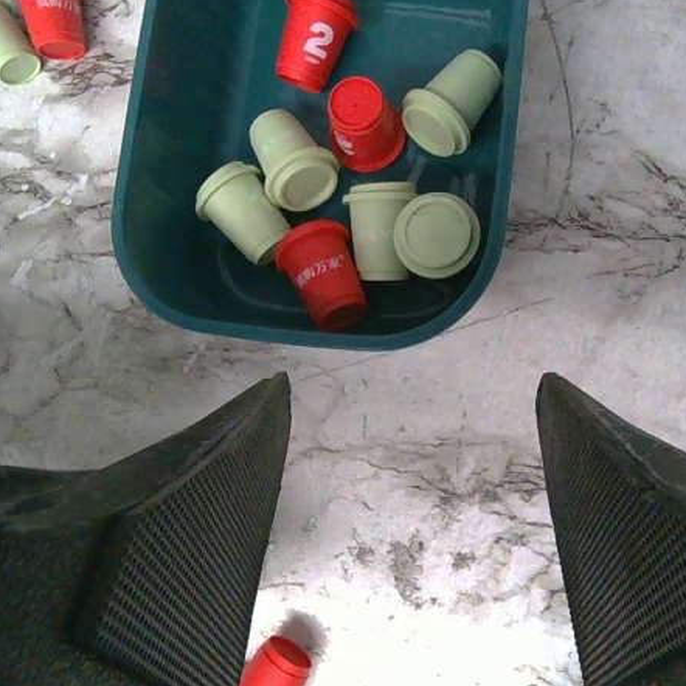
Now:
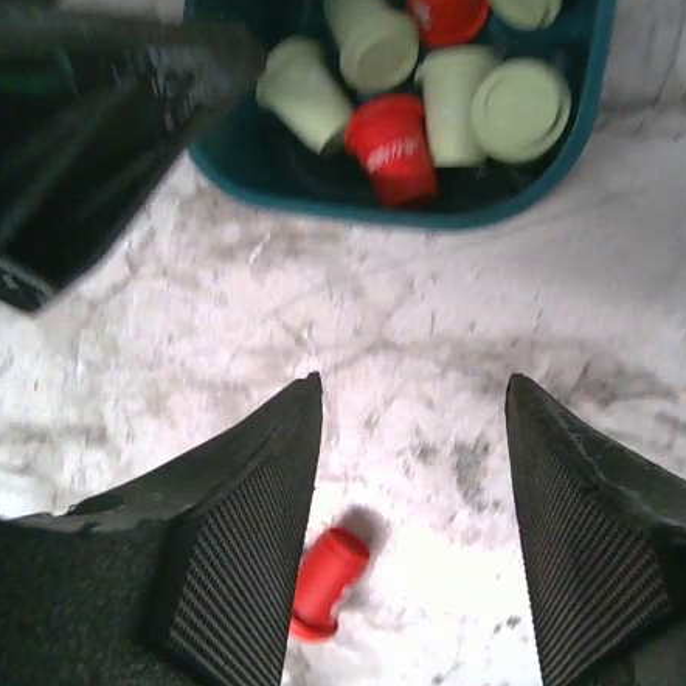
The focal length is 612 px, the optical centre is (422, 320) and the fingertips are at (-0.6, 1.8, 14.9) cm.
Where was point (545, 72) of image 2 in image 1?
[457, 200]
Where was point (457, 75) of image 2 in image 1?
[379, 199]
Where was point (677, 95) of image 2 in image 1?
[573, 214]
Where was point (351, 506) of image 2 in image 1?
[291, 614]
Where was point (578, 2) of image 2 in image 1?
[482, 136]
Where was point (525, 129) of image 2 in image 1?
[443, 248]
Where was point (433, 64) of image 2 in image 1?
[357, 191]
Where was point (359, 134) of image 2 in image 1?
[289, 252]
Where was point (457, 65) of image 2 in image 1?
[379, 191]
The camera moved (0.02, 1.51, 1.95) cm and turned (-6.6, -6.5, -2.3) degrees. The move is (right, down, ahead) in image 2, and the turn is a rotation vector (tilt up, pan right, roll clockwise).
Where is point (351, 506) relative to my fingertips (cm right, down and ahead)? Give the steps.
Same point in image 1: (291, 614)
Lens distortion: small, but the shift is too small to rely on once the turn is undone
Depth ≈ 29.0 cm
Right of the camera = (x − centre x) × depth / focal length = (351 − 422) × 29.0 / 612 = -3.4 cm
Down from the camera = (y − centre y) × depth / focal length = (506 − 320) × 29.0 / 612 = 8.8 cm
Offset = (right, down, depth) − fingertips = (-3.4, 8.8, 29.0) − (-0.6, 1.8, 14.9) = (-2.8, 7.0, 14.1) cm
Between the fingers? no
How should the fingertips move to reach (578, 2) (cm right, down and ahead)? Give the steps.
Same point in image 1: (482, 136)
Lens distortion: small
Without the rotation = (482, 136) rotated by (6.6, 6.5, 2.3) degrees = (567, 56)
Shift in y = 56 − 2 = 54 px
Pixels from centre = 56 − 320 = -264 px
Depth = (focal length × move down − pixels from centre × move ahead) / shift = (612 × 1.51 − (-264) × 1.95) / 54 = (924.12 − (-514.8)) / 54 = 1438.92 / 54 = 26.6 cm
Right of the camera ≈ 6.9 cm
Down from the camera ≈ -13.9 cm
Offset = (right, down, depth) − fingertips = (6.9, -13.9, 26.6) − (-0.6, 1.8, 14.9) = (7.5, -15.7, 11.7) cm
Between the fingers? no
